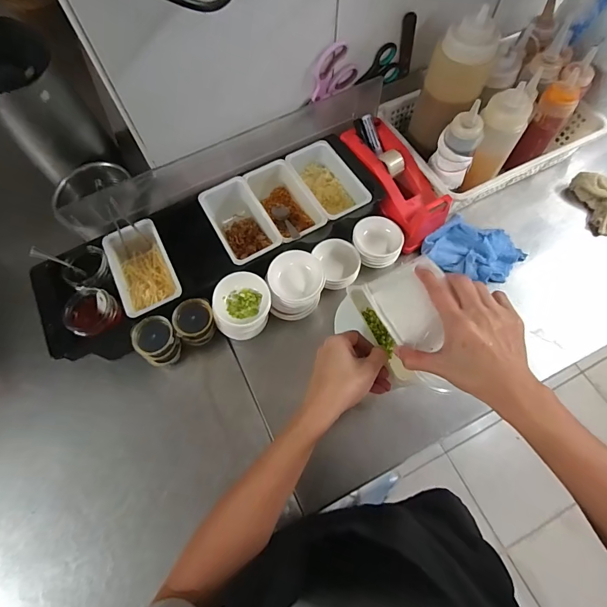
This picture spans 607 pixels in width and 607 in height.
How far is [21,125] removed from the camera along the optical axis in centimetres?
49.8

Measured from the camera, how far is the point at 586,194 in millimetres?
603

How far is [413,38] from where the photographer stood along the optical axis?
1.758 ft

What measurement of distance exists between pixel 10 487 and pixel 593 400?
5.247 ft

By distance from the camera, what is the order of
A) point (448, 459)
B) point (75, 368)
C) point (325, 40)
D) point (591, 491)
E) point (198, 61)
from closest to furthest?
1. point (591, 491)
2. point (198, 61)
3. point (325, 40)
4. point (75, 368)
5. point (448, 459)

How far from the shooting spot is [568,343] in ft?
3.084

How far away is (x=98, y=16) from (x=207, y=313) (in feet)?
1.107

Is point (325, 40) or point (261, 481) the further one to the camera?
point (325, 40)

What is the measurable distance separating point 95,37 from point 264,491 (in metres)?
0.482

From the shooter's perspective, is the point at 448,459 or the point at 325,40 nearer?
the point at 325,40

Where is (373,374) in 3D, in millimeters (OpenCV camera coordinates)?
(72, 73, 383)

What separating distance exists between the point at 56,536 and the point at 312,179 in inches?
23.43

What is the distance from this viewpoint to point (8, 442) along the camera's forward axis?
49.2 cm

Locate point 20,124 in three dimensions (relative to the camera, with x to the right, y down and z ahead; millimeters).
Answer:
(-404, -256, 494)

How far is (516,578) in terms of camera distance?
1134 millimetres

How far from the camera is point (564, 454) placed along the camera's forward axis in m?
0.302

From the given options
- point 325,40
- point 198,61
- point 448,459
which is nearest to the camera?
point 198,61

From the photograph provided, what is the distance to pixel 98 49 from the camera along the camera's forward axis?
36.7 centimetres

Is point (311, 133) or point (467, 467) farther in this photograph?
point (467, 467)

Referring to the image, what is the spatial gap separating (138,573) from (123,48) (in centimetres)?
59.1

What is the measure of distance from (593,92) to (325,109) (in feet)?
1.390

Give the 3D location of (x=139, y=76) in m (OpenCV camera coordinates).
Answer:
(-0.191, -0.265, 0.404)

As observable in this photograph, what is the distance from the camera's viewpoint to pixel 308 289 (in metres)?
0.494
